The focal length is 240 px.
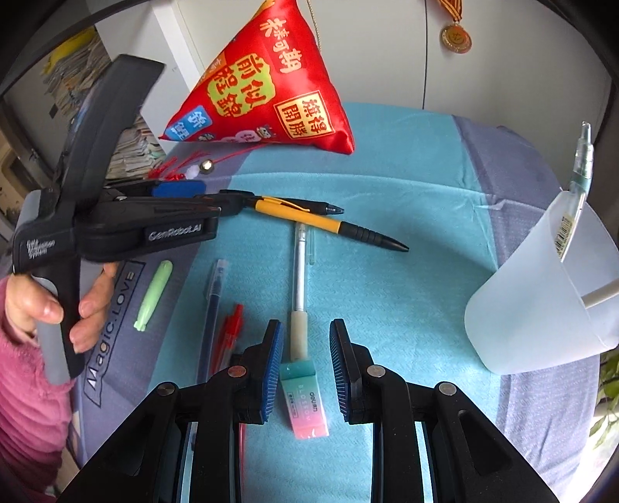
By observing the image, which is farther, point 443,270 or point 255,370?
point 443,270

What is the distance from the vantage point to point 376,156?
0.216m

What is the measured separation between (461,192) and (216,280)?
22.6cm

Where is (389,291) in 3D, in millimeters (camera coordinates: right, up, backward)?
(55, -18, -152)

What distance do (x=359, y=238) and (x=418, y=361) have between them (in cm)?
9.4

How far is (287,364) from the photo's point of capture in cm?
12.8

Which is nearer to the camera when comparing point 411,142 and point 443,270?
point 443,270

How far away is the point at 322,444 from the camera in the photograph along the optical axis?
11.2cm

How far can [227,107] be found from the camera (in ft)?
0.597

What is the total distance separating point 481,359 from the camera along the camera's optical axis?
0.377 feet

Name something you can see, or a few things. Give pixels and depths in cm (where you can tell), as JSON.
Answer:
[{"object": "clear pen", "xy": [298, 278]}, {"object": "blue pen", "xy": [210, 310], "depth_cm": 16.7}, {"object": "red triangular cushion", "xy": [263, 88], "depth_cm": 17.0}, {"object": "blue-grey tablecloth", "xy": [407, 289], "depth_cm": 15.0}, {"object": "yellow pen", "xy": [310, 219], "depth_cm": 17.3}, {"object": "red pen", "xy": [228, 332], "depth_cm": 15.3}]

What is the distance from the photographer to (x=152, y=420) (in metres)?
0.049

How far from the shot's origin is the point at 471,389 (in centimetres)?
10.9

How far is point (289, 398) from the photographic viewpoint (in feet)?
0.387

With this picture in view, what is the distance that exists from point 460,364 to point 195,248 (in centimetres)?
22.8

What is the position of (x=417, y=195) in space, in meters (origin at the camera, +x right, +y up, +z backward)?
(0.095, 0.059, -0.183)

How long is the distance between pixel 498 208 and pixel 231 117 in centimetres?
26.7

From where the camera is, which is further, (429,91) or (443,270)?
(429,91)
